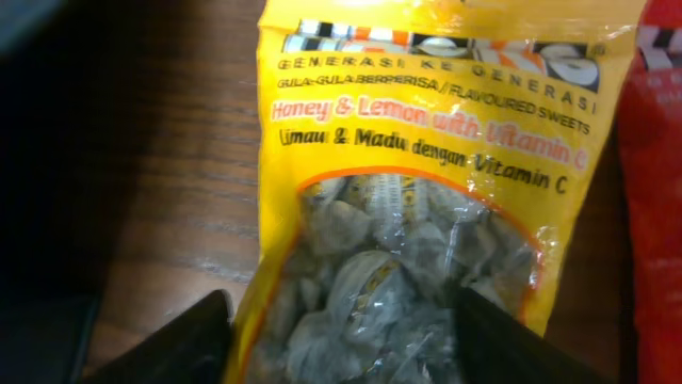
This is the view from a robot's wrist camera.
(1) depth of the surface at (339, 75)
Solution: 9.7cm
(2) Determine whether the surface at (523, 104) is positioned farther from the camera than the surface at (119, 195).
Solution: No
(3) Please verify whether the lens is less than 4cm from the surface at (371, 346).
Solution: No
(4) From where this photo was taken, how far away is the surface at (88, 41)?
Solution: 13.3cm
